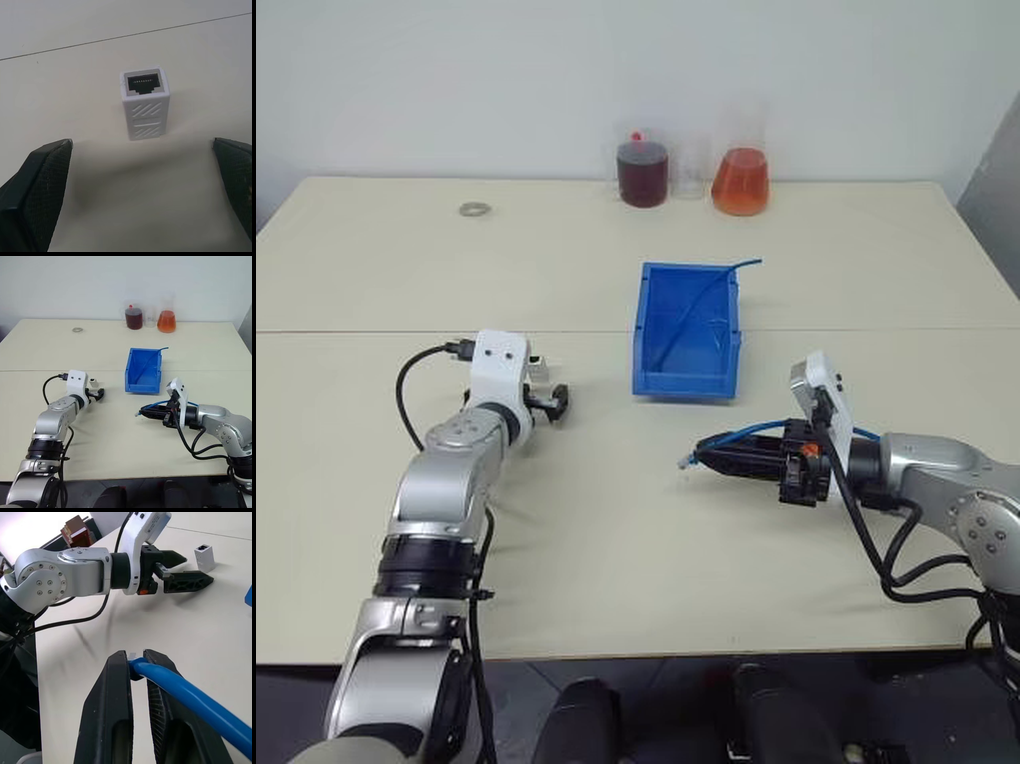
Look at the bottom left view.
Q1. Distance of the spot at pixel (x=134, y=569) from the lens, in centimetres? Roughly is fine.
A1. I'd estimate 26 centimetres.

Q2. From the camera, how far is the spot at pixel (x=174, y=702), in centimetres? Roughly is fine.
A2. It's 6 centimetres away.

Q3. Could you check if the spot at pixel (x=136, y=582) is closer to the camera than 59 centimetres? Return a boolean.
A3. true

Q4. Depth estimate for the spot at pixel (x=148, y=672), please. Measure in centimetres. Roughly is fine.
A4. About 7 centimetres.

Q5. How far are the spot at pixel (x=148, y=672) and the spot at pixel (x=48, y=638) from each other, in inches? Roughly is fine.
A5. ~14 inches

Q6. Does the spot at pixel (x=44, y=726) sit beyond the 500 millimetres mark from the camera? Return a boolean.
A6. false

